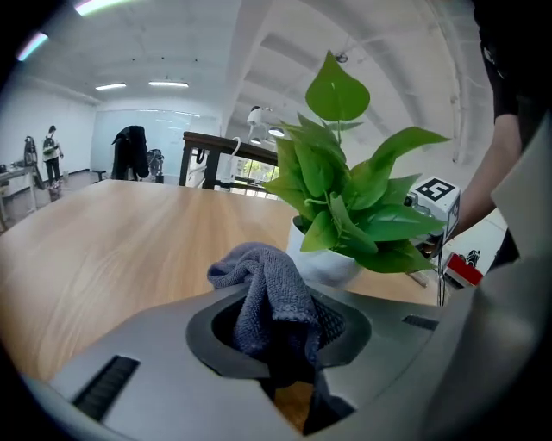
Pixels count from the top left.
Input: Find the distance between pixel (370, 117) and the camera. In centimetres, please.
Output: roughly 290.2 centimetres
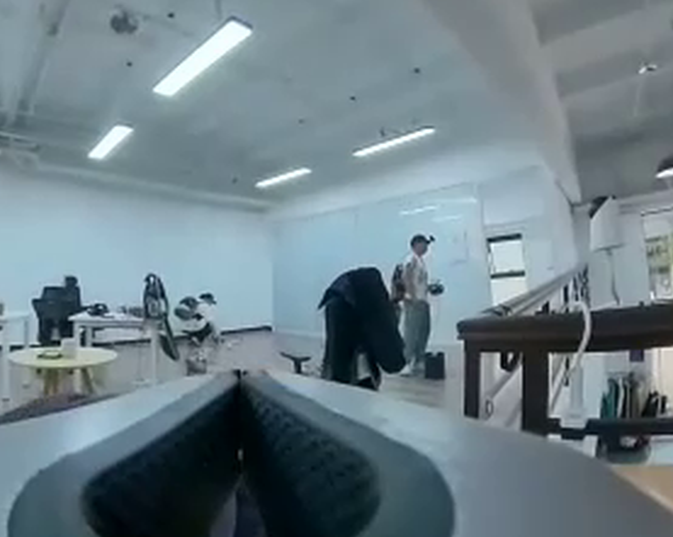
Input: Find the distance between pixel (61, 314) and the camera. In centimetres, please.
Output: roughly 334.8 centimetres
